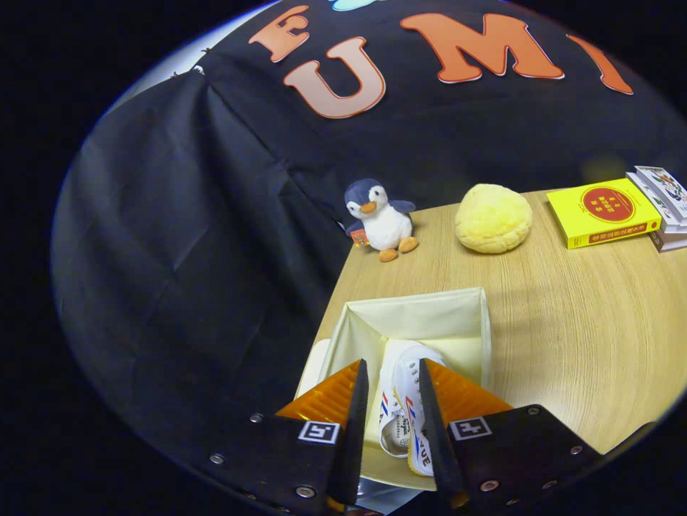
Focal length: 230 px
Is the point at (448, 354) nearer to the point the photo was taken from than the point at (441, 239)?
Yep

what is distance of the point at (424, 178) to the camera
678 mm

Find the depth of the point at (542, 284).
311 mm

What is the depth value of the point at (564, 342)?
219 mm

